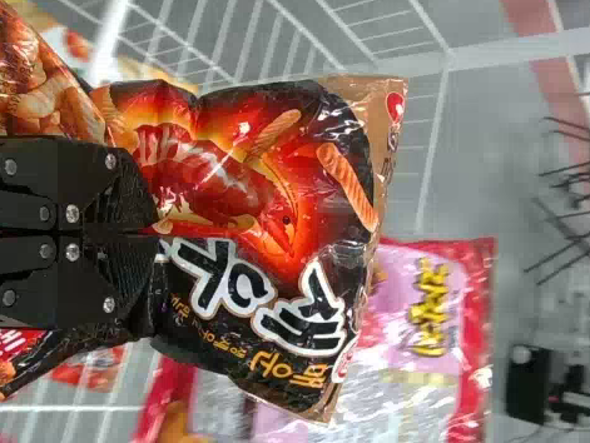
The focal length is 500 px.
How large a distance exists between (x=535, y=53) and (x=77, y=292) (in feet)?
1.32

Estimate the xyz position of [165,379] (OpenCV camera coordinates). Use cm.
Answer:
(-8.8, 10.8, 34.0)

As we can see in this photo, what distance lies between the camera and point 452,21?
2.73m

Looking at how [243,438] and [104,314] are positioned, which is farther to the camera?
[243,438]

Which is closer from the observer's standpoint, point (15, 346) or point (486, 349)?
point (15, 346)

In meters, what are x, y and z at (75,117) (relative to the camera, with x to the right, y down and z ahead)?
(-0.067, -0.032, 0.156)

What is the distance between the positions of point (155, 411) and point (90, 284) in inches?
9.07

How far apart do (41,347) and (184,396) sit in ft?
0.64

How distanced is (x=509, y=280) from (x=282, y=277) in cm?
376.4

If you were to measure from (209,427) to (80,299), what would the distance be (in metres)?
0.21

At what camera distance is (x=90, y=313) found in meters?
0.14

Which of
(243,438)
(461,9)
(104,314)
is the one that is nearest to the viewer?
(104,314)

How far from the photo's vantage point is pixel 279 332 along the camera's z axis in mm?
168

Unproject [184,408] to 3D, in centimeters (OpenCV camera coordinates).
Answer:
(-7.2, 12.3, 32.5)

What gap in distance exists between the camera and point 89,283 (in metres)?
0.14

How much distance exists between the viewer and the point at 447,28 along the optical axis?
2.70 m

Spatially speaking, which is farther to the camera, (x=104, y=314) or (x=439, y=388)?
(x=439, y=388)

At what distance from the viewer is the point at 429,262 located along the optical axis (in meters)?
0.36

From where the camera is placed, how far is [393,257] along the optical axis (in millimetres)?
352

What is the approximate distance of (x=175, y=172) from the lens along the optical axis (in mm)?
173

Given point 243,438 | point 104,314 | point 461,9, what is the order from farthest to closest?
point 461,9 > point 243,438 > point 104,314

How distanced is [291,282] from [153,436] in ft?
0.73

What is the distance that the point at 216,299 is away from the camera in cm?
17.2
